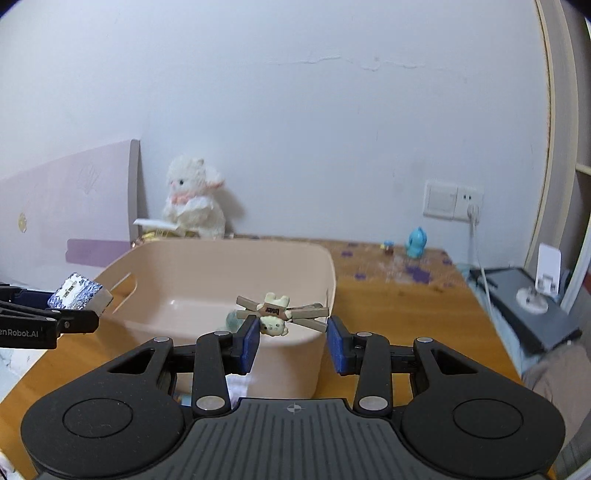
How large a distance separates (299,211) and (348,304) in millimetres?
321

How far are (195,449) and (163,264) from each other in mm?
424

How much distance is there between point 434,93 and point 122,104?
2.823ft

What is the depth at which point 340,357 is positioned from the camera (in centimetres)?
9.7

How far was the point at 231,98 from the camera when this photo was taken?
1.943 feet

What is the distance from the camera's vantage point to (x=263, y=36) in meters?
0.51

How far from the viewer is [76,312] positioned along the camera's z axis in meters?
0.17

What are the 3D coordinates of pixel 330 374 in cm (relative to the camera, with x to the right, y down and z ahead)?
(4.7, 14.2, 32.0)

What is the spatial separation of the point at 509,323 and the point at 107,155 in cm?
113.9

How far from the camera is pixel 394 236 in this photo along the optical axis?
26.81 inches

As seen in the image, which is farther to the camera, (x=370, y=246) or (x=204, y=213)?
(x=370, y=246)

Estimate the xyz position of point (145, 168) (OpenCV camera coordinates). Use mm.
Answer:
(-435, -269, 701)

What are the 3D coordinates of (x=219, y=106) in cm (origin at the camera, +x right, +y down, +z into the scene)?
(-18.6, -38.5, 60.5)

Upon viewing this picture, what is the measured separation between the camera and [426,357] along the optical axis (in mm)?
77

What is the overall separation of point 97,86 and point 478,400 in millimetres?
1061

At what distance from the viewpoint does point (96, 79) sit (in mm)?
586

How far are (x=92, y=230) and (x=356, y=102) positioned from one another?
2.781 ft

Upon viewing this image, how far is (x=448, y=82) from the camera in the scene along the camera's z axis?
1.598 ft

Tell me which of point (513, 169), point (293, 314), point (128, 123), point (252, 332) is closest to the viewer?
point (252, 332)

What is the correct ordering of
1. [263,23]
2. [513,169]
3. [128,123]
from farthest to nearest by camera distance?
[128,123] > [513,169] > [263,23]

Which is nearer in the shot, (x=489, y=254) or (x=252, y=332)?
(x=252, y=332)

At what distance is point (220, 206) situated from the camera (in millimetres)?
722

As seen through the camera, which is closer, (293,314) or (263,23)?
(293,314)
